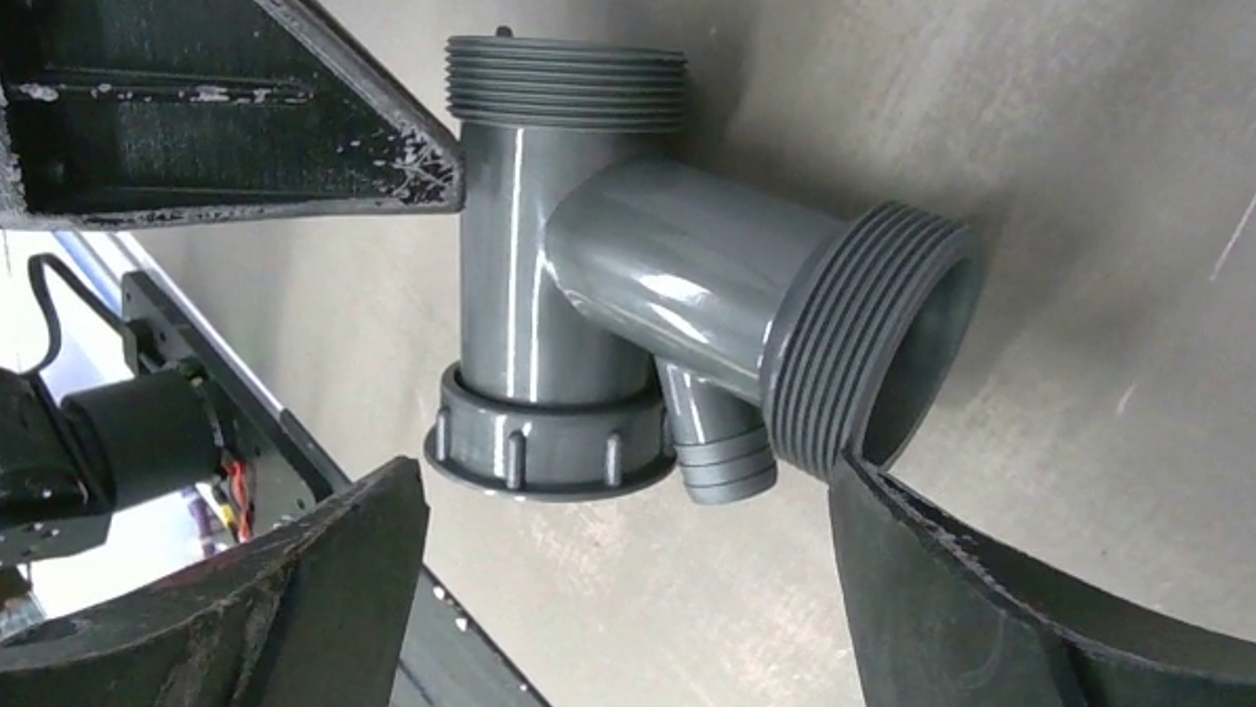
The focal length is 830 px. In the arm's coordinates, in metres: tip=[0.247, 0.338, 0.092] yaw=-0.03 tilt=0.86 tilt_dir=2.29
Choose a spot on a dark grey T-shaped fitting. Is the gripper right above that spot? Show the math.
Dark grey T-shaped fitting: pixel (798, 329)
Where the gripper would land: (749, 414)
Gap right in the image ≈ 0.019 m
Gap up in the image ≈ 0.026 m
Image right, in the arm's axes = (cos(yaw), sin(yaw)) = (cos(-0.03), sin(-0.03)) = (1.000, -0.030)
Image up, in the arm's axes = (-sin(yaw), cos(yaw)) = (0.030, 1.000)
Move = gap right · image right + gap up · image up = 0.019 · (1.000, -0.030) + 0.026 · (0.030, 1.000) = (0.020, 0.025) m
Goal = tip + move = (0.247, 0.338) + (0.020, 0.025) = (0.267, 0.363) m
Distance to move = √(0.020² + 0.025²) = 0.032 m
Lined up (within 0.02 m)? 0.032 ≥ 0.02, so no
